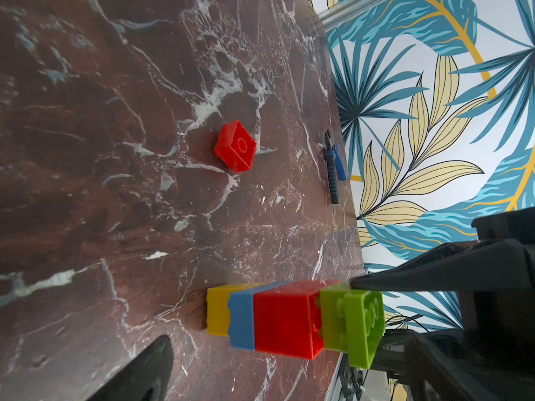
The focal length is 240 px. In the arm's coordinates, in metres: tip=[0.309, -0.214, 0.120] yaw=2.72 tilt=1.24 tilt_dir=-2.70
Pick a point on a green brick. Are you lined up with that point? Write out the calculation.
Green brick: at (353, 323)
Where the gripper would land, going straight down: (133, 328)
Error right in the image ≈ 0.036 m
Error up in the image ≈ 0.004 m
Image right, in the arm's axes = (cos(yaw), sin(yaw)) = (cos(2.72), sin(2.72)) = (-0.912, 0.409)
Image up, in the arm's axes = (-sin(yaw), cos(yaw)) = (-0.409, -0.912)
Move = error right * image right + error up * image up = 0.036 * (-0.912, 0.409) + 0.004 * (-0.409, -0.912) = (-0.034, 0.011) m
Target = tip + move = (0.309, -0.214) + (-0.034, 0.011) = (0.275, -0.203) m
Length of the move = sqrt((-0.034)^2 + 0.011^2) = 0.036 m
Lined up (within 0.02 m)? 0.036 >= 0.02, so no
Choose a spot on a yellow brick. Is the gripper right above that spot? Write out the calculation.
Yellow brick: at (218, 294)
Where the gripper would land, going straight down: (133, 328)
Error right in the image ≈ 0.050 m
Error up in the image ≈ 0.018 m
Image right, in the arm's axes = (cos(yaw), sin(yaw)) = (cos(2.72), sin(2.72)) = (-0.912, 0.409)
Image up, in the arm's axes = (-sin(yaw), cos(yaw)) = (-0.409, -0.912)
Move = error right * image right + error up * image up = 0.050 * (-0.912, 0.409) + 0.018 * (-0.409, -0.912) = (-0.053, 0.004) m
Target = tip + move = (0.309, -0.214) + (-0.053, 0.004) = (0.256, -0.210) m
Length of the move = sqrt((-0.053)^2 + 0.004^2) = 0.053 m
Lined up (within 0.02 m)? 0.053 >= 0.02, so no
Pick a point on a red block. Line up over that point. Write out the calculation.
Red block: at (236, 145)
Where the gripper would land, going straight down: (133, 328)
Error right in the image ≈ 0.049 m
Error up in the image ≈ 0.140 m
Image right, in the arm's axes = (cos(yaw), sin(yaw)) = (cos(2.72), sin(2.72)) = (-0.912, 0.409)
Image up, in the arm's axes = (-sin(yaw), cos(yaw)) = (-0.409, -0.912)
Move = error right * image right + error up * image up = 0.049 * (-0.912, 0.409) + 0.140 * (-0.409, -0.912) = (-0.102, -0.108) m
Target = tip + move = (0.309, -0.214) + (-0.102, -0.108) = (0.207, -0.322) m
Length of the move = sqrt((-0.102)^2 + (-0.108)^2) = 0.149 m
Already lined up (within 0.02 m)? 0.149 >= 0.02, so no
